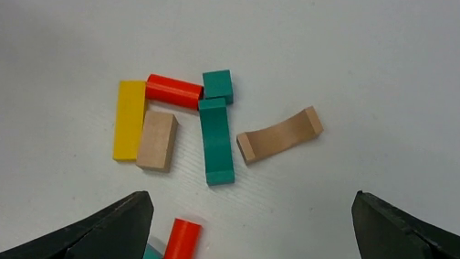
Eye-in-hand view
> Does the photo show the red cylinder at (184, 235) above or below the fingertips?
In the photo, the red cylinder at (184, 235) is below the fingertips.
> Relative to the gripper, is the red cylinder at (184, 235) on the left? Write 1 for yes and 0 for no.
1
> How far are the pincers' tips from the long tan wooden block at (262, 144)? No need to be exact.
Something like 18 cm.
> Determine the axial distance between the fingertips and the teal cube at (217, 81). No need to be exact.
The teal cube at (217, 81): 18 cm.
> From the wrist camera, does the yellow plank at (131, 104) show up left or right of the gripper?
The answer is left.
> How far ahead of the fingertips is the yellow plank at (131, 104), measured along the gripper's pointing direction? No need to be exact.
16 cm or so.
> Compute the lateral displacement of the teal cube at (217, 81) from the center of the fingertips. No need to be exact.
About 3 cm left.
